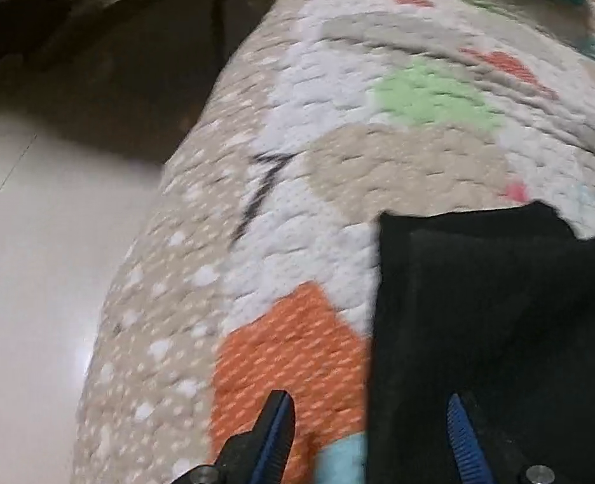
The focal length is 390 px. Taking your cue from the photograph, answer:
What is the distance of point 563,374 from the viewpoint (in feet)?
0.382

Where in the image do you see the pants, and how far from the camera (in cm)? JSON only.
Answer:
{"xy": [531, 377], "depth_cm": 11.9}

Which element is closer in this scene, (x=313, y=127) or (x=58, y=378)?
(x=313, y=127)

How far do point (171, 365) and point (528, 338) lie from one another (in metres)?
0.151

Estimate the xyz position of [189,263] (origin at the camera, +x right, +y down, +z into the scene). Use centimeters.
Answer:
(-5.5, 1.0, 19.4)

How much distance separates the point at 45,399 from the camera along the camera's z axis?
43.5 cm

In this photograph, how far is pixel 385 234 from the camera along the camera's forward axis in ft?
0.591

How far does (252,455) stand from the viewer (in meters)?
0.083

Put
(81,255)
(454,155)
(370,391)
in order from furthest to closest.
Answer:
(81,255)
(454,155)
(370,391)

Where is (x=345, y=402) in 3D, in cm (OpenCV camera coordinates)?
(1.8, 6.4, 14.7)

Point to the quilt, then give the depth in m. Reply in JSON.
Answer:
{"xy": [309, 187], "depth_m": 0.203}

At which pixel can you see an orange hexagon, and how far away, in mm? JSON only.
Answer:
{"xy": [284, 371], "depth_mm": 155}

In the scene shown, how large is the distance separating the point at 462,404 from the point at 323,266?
0.097 metres

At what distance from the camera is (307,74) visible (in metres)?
0.257

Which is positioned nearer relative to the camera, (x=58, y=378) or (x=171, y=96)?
(x=58, y=378)

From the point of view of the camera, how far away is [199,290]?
182 millimetres

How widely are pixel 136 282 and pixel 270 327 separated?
0.297ft

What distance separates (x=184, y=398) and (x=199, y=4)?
3.199ft

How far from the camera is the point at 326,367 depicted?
0.155 metres

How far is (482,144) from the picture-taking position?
0.235 metres
